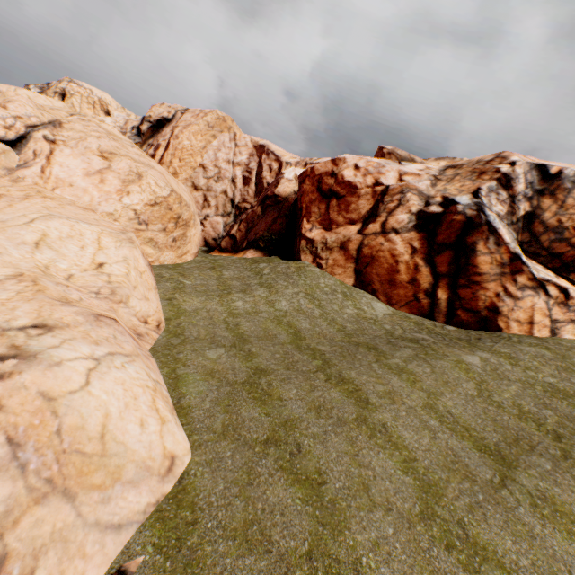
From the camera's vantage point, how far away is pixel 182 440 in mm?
7793

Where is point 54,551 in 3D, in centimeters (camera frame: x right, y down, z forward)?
(-394, 446, 486)

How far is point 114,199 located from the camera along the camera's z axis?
2114 cm

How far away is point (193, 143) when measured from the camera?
190ft

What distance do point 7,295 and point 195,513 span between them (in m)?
7.81

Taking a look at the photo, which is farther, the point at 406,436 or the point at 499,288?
the point at 499,288

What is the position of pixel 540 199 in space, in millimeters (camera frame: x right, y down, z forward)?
(18295, -6402, 20797)

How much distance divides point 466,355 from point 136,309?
16.3 metres

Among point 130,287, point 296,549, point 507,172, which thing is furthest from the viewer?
point 507,172

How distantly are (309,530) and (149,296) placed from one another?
39.8 feet

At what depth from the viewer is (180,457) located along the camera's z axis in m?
7.43

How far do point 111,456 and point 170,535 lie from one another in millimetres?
2058

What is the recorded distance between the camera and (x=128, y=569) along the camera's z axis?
5.19 m

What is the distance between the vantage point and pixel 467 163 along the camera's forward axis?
25.0 metres

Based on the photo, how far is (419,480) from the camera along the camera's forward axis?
26.0 feet

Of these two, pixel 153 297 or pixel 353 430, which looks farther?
pixel 153 297

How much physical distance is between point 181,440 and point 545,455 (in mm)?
11536

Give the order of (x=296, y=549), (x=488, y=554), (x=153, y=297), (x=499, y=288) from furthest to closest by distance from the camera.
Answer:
1. (x=499, y=288)
2. (x=153, y=297)
3. (x=488, y=554)
4. (x=296, y=549)

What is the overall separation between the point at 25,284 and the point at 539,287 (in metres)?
26.2

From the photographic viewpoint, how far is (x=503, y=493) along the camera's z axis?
25.9 feet

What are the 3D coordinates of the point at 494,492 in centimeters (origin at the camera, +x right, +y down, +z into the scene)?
(569, 564, 790)

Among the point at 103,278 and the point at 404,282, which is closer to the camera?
the point at 103,278

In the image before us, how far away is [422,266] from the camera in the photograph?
21.5 m
